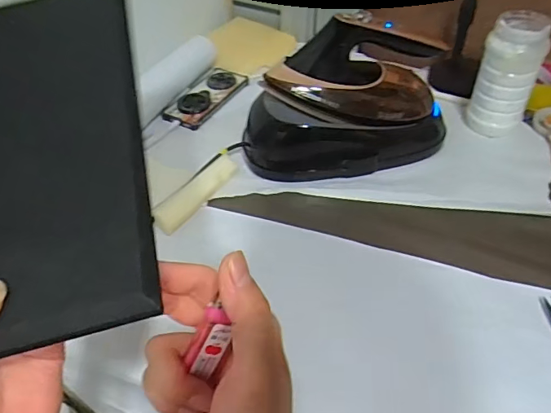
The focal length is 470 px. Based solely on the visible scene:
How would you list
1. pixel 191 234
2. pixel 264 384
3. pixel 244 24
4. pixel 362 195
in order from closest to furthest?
pixel 264 384 < pixel 191 234 < pixel 362 195 < pixel 244 24

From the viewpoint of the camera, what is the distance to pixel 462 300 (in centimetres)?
53.2

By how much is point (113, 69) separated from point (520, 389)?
0.473 m

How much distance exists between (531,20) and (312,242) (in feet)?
1.397

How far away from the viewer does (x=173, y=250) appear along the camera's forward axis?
604 millimetres

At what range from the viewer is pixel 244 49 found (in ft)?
3.200

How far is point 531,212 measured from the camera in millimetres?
626

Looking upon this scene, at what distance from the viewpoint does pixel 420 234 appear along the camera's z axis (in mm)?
664

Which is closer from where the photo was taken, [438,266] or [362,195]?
[438,266]

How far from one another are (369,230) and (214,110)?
0.336 meters

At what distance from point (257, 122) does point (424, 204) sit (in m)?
0.265

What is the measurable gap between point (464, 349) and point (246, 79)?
58.0cm

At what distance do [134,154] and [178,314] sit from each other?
9.3 cm

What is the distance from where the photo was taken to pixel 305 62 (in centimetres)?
63.7

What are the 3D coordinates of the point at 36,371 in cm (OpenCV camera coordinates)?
(-12.6, 8.7, 24.7)

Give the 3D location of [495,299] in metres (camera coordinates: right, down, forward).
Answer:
(0.246, 0.104, 0.529)

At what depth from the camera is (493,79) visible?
67.3 cm

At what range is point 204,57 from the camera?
2.917ft

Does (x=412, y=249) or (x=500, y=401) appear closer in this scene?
(x=500, y=401)

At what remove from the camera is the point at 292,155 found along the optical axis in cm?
68.2

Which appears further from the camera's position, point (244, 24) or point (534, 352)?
point (244, 24)

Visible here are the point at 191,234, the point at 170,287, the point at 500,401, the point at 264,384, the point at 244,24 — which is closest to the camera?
the point at 264,384

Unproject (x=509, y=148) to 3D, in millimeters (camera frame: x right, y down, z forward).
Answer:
(349, -87, 708)
